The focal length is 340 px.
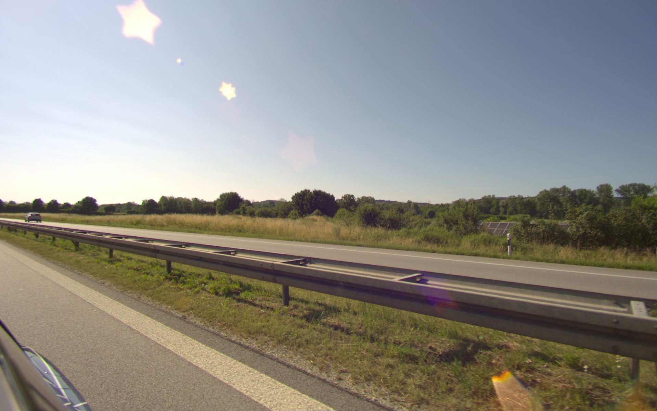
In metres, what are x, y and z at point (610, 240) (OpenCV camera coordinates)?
(17.15, 2.09, 20.39)

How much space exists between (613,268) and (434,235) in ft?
47.4

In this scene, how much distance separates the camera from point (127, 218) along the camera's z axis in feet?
184

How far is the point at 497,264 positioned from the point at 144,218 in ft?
176

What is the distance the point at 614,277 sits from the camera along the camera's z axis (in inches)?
346

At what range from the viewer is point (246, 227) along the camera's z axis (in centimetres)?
3393

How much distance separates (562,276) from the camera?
866 centimetres

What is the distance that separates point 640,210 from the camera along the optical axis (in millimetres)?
19147

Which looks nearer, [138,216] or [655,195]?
[655,195]

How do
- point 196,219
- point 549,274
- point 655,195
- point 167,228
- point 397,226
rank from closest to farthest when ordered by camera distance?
point 549,274, point 655,195, point 397,226, point 167,228, point 196,219

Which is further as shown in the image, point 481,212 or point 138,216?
point 138,216

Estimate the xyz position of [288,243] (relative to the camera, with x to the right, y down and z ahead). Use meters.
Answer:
(-1.99, 2.17, 19.40)

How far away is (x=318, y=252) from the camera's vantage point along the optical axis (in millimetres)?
14027

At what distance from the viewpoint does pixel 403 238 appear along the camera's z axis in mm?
23850

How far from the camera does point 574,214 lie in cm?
2098

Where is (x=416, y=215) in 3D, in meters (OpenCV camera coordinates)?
(8.02, 0.90, 29.25)

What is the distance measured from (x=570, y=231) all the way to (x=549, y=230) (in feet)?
3.79

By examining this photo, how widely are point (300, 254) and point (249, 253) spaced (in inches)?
76.7

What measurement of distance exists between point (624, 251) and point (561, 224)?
3282 mm

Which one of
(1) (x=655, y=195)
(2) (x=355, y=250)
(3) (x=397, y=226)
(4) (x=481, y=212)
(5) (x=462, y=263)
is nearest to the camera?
(5) (x=462, y=263)

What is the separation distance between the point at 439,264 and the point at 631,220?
619 inches

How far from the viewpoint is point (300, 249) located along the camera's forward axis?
50.6ft

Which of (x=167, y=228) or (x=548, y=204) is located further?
(x=167, y=228)
